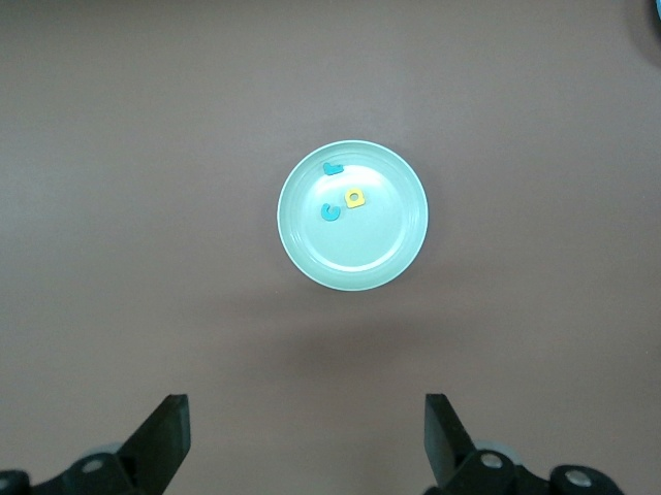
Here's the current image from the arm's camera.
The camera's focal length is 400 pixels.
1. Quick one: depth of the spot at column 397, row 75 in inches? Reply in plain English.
Estimated at 20.7 inches.
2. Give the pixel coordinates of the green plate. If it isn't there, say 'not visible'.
column 362, row 253
